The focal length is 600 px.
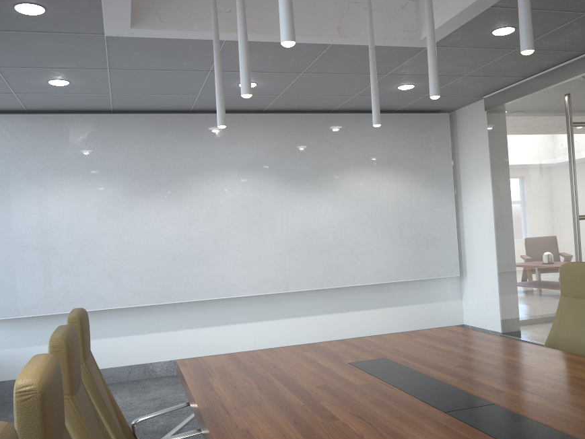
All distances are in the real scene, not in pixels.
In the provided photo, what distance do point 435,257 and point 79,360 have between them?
274 inches

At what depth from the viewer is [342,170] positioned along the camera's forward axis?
852 centimetres

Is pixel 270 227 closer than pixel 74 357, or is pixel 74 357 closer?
pixel 74 357

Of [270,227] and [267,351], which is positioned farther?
[270,227]

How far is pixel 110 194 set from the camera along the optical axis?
7.66m

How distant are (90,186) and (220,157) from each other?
1.69 metres

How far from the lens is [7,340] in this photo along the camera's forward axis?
293 inches

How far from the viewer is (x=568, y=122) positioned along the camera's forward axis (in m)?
6.49

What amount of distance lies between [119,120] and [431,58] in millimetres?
4801

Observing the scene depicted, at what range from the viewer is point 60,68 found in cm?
587

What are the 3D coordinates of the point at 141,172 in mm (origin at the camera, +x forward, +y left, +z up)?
(7778, 1941, 601)

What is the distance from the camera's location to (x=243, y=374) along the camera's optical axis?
3.72m

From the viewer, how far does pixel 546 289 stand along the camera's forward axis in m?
7.25

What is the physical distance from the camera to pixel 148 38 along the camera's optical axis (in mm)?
5184

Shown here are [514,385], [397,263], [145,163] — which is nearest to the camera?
[514,385]

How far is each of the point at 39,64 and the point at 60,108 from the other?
5.93ft

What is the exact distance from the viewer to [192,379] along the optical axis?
3675mm

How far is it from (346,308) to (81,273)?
3653 millimetres

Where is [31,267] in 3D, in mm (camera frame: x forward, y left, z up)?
(7379, 3176, -589)

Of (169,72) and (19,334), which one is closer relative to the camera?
(169,72)

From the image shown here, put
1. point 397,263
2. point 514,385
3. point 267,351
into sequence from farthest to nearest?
point 397,263, point 267,351, point 514,385

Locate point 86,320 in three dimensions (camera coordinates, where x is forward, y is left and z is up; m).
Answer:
(3.29, 1.12, -0.55)

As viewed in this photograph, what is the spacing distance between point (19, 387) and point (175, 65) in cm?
481
